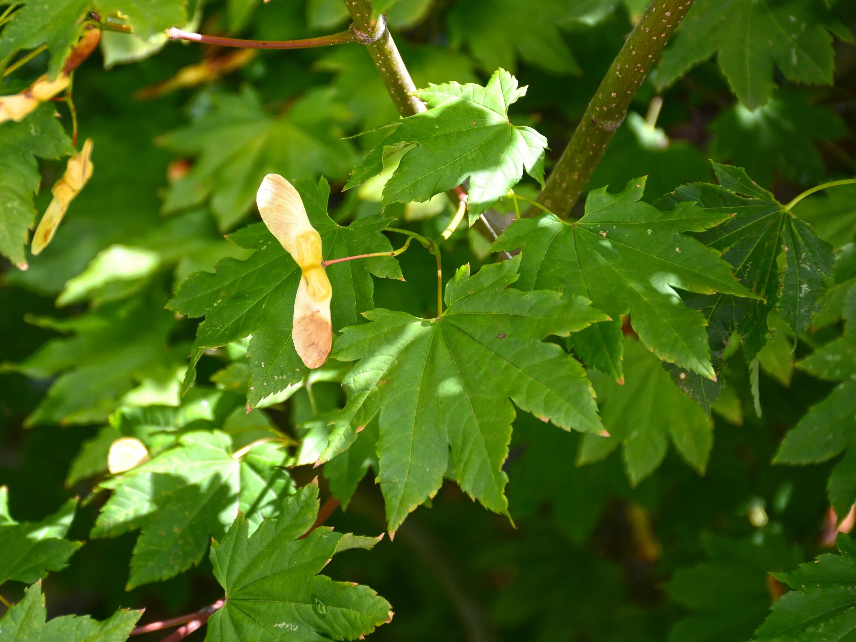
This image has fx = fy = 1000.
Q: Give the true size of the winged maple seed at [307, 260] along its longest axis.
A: Best guess, 0.061m.
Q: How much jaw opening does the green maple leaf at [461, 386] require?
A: 0.096m
